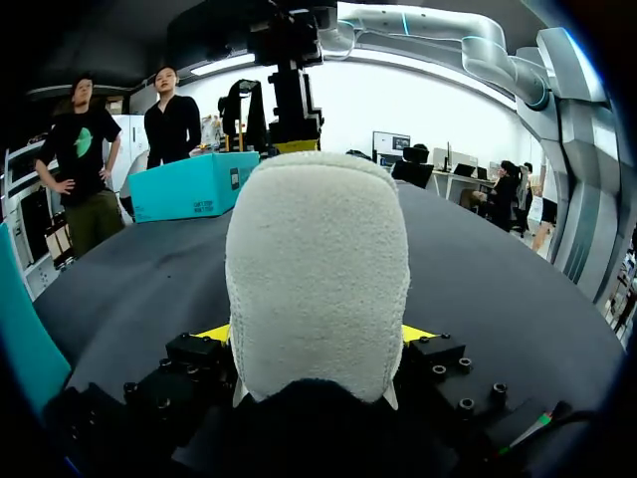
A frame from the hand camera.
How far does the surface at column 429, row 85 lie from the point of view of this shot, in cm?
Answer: 234.3 cm
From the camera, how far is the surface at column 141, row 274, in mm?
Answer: 207 mm
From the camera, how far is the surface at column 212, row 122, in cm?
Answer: 273.1 cm
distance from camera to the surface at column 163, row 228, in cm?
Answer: 37.1 cm
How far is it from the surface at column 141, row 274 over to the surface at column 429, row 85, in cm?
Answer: 399.6 cm
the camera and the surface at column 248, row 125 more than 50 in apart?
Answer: Yes
